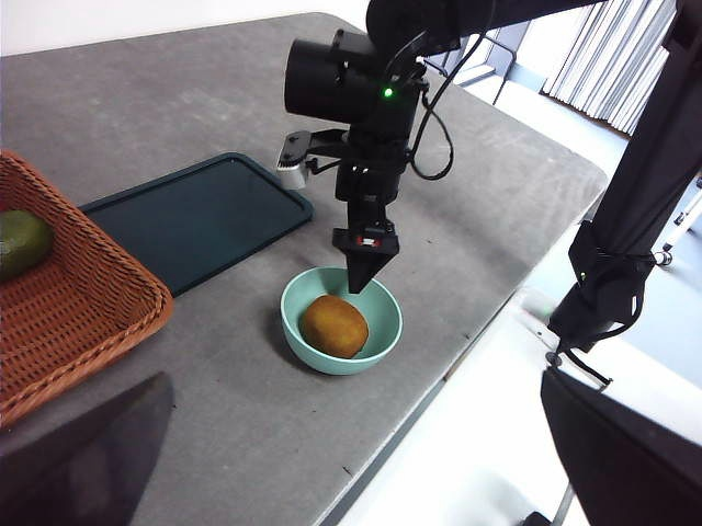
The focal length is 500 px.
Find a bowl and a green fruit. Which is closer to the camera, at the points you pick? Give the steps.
Bowl: pixel (376, 304), depth ≈ 52.6 cm
Green fruit: pixel (25, 235), depth ≈ 45.0 cm
Depths: 45.0 < 52.6
Closer: green fruit
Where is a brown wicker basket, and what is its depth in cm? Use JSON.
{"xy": [74, 312], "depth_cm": 45.9}
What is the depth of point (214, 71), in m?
0.877
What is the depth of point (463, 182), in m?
0.828
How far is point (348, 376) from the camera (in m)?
0.500
